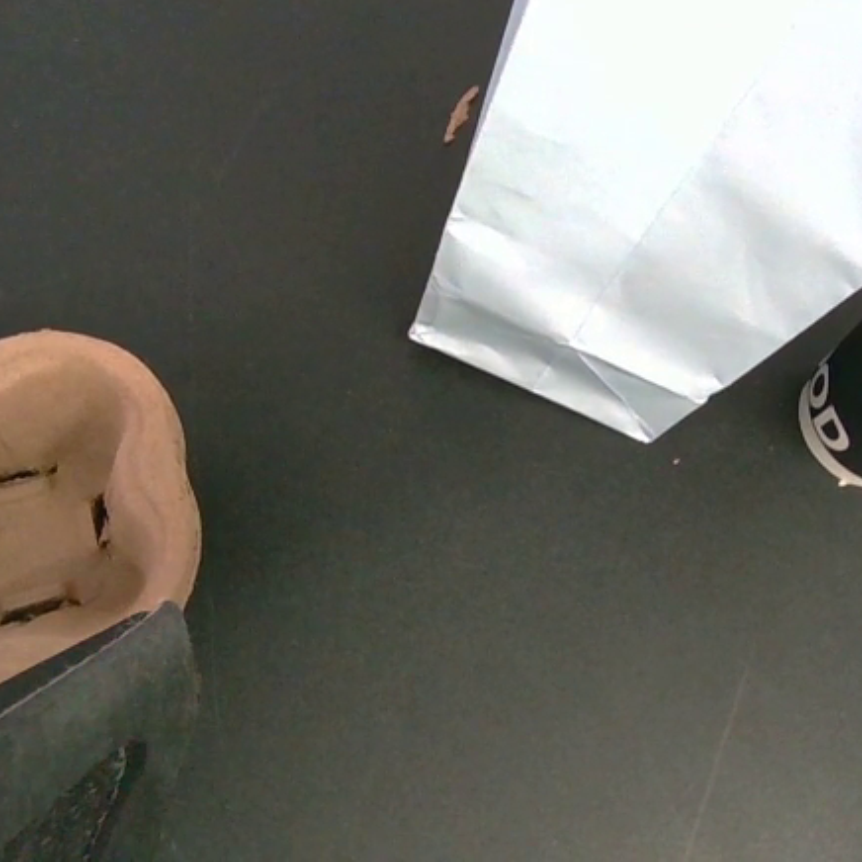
What is the remaining forward travel for the fingers to reach the white paper bag at column 746, row 105? No need to be exact.
approx. 115 millimeters

How far is the brown pulp cup carrier at column 52, row 501 beyond where the jaws currently end, along the gripper axis? No need to be exact.
approx. 138 millimeters

Does the white paper bag at column 746, row 105 sit on the left-hand side of the gripper in this picture? (yes/no)
no

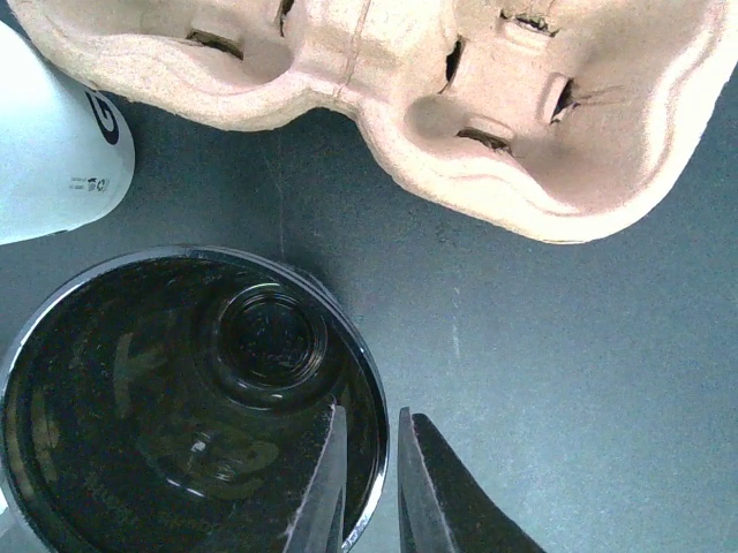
What is the remaining forward travel for the fingers to reach the white cup at column 67, row 160? No need to be exact.
approx. 66 millimeters

Does the white cup at column 67, row 160 sit on the left-hand side of the gripper in this picture? (yes/no)
yes

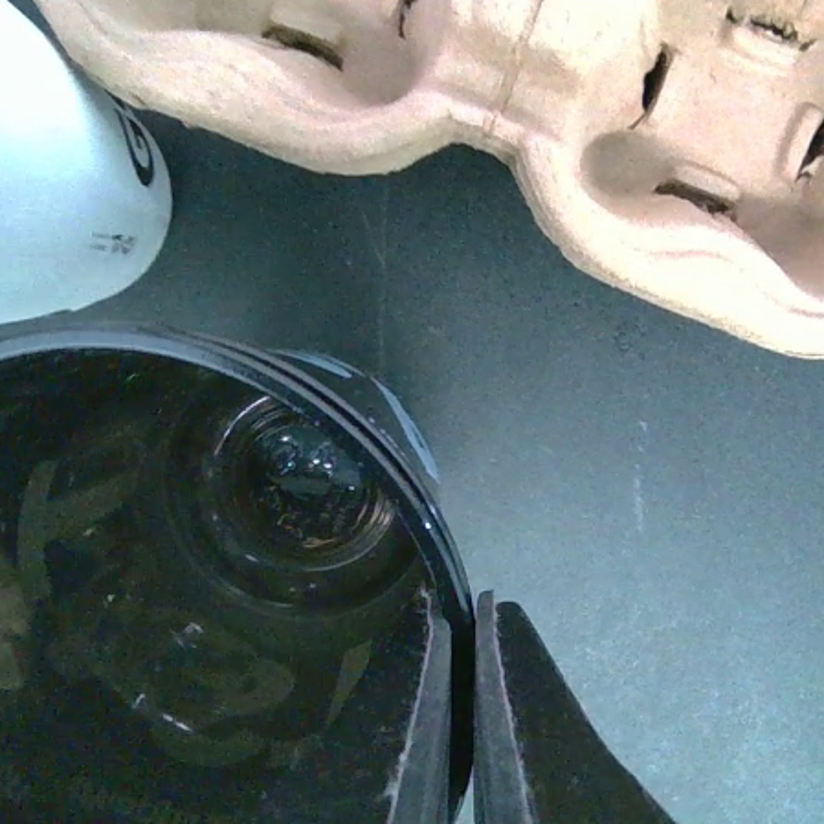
What is the remaining forward travel for the fingers to reach the white cup at column 22, row 186? No need to be exact.
approx. 53 millimeters

Does the white cup at column 22, row 186 sit on the left-hand side of the gripper in this picture? (yes/no)
yes

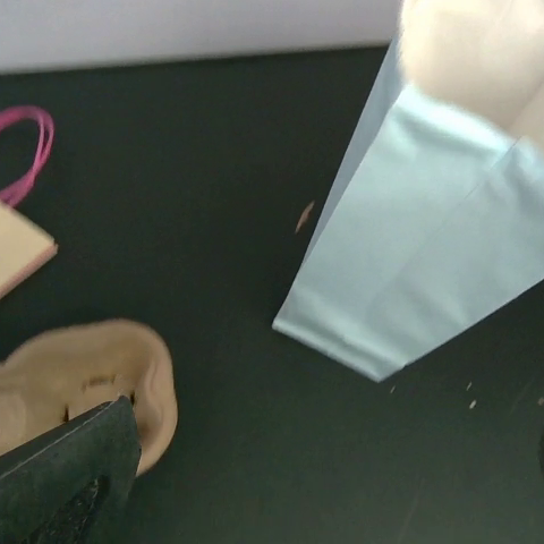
What is the remaining forward travel for the fingers to reach the bag at column 484, row 175? No need to be exact.
approx. 133 millimeters

Does the bag at column 484, row 175 sit on the left-hand side of the gripper in this picture? (yes/no)
no

